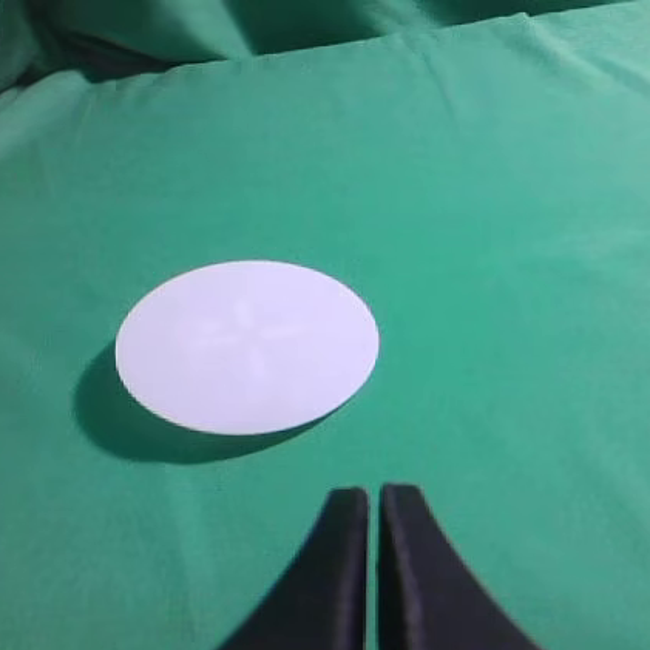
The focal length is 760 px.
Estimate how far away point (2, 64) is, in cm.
62.0
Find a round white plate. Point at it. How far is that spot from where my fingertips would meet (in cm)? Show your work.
Where the fingertips would meet: pixel (377, 545), depth: about 12.0 cm
Round white plate: pixel (255, 346), depth: about 34.2 cm
Ahead = object depth - fingertip depth = 34.2 - 12.0 = 22.2 cm
Right of the fingertips: about -5.1 cm
Down from the fingertips: about -3.1 cm
Straight-line distance = sqrt(ahead^2 + right^2 + down^2) = sqrt(22.2^2 + (-5.1)^2 + (-3.1)^2) = 23.0 cm
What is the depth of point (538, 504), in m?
0.271
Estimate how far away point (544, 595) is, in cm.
24.3
